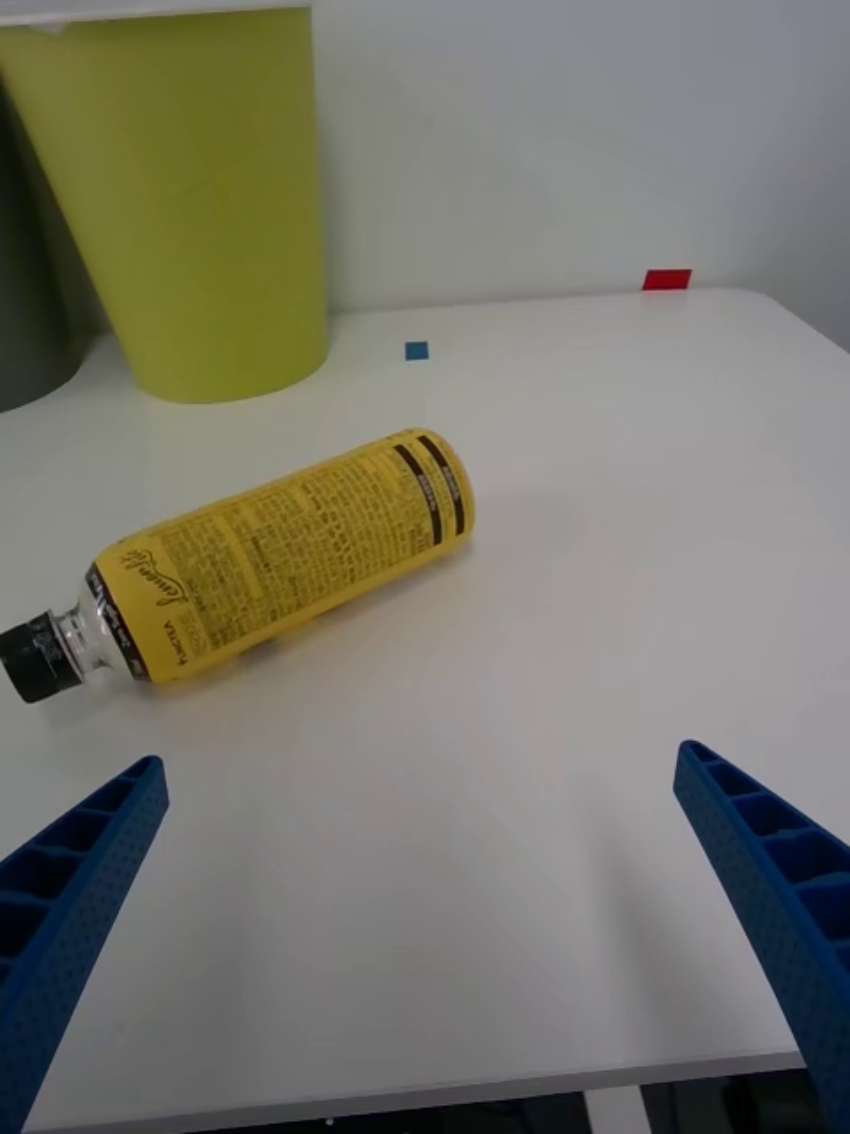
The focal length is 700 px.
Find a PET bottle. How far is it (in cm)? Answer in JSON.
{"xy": [284, 551], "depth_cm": 28.6}
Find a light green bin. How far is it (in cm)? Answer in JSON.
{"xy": [186, 186], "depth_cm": 41.4}
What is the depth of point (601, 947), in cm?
21.0
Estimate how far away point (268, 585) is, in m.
0.283
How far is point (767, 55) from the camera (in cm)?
54.8
